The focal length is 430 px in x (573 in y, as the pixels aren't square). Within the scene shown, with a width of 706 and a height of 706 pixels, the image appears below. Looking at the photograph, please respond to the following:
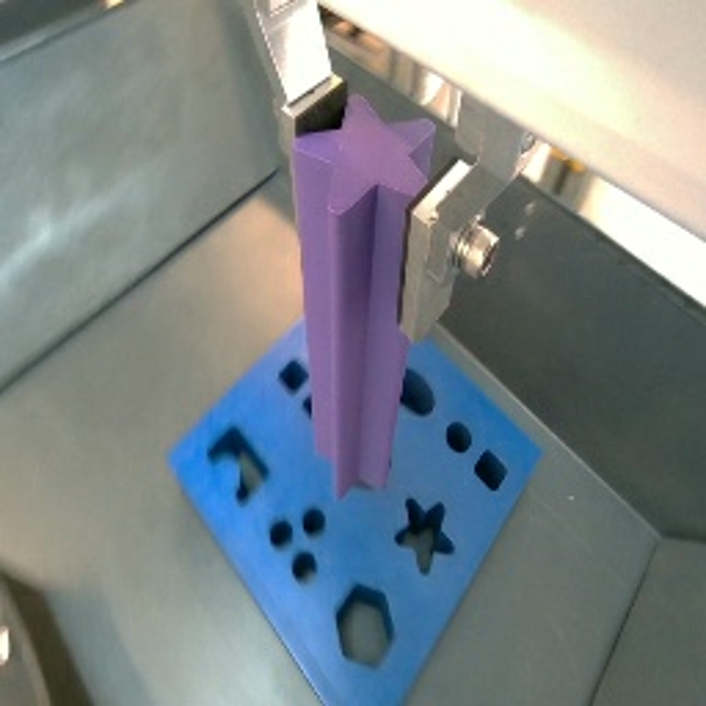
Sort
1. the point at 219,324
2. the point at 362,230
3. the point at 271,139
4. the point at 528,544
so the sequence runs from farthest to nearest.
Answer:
the point at 271,139 > the point at 219,324 > the point at 528,544 > the point at 362,230

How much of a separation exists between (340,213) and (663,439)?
0.369 meters

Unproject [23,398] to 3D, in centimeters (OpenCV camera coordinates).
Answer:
(-33.0, 3.5, 43.7)

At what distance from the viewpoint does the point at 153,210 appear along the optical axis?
49.6cm

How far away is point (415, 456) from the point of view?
0.367 m

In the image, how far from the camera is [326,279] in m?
0.152

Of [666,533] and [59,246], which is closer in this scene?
[666,533]

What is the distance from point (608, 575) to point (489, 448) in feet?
0.446

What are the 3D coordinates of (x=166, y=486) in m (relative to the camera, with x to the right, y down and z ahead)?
(-0.167, 0.094, 0.401)

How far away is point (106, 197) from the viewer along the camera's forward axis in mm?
460

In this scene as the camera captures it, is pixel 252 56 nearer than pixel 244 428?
No

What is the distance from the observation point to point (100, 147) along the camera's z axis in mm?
439

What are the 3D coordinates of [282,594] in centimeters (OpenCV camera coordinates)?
(-4.6, 13.4, 31.7)

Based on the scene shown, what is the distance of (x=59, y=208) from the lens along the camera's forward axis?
0.435 metres

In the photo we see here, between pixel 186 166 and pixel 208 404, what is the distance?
0.219 meters

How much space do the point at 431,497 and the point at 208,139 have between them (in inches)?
15.68

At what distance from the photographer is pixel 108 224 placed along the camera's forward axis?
0.470 meters

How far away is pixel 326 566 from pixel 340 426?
171 millimetres

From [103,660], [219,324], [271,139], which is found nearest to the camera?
[103,660]

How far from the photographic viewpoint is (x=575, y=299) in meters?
0.360

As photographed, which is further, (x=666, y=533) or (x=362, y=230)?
(x=666, y=533)

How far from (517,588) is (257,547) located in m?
0.222

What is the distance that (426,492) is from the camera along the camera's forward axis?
13.93 inches
